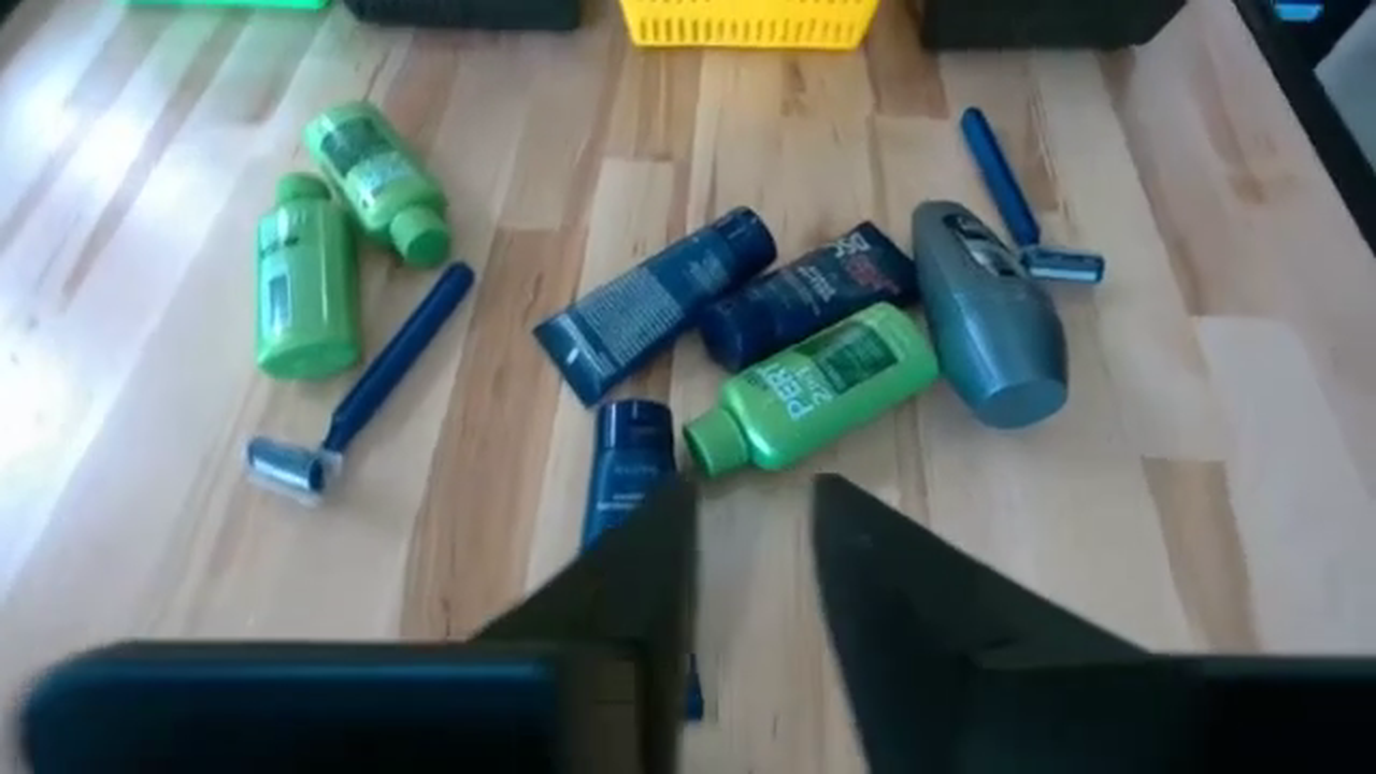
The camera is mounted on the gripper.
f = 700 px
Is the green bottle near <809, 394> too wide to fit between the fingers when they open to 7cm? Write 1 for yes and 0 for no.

0

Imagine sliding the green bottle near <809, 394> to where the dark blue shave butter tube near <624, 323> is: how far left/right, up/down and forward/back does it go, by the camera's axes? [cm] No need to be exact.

Left: 7cm / up: 3cm / forward: 3cm.

